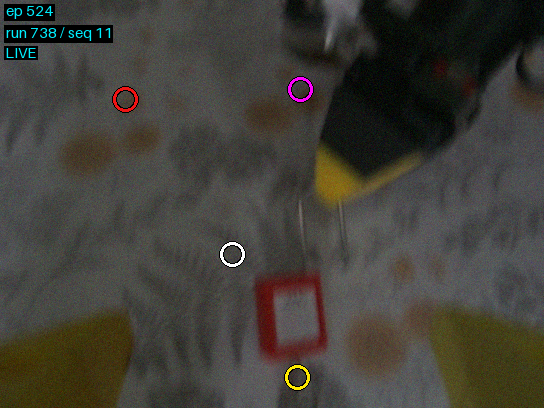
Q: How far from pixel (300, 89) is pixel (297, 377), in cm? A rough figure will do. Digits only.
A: 23
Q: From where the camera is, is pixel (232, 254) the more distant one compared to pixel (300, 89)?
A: nope
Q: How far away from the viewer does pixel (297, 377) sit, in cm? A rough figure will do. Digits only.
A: 21
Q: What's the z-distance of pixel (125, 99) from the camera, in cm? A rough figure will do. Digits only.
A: 28
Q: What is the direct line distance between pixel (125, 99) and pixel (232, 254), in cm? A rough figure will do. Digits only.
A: 16
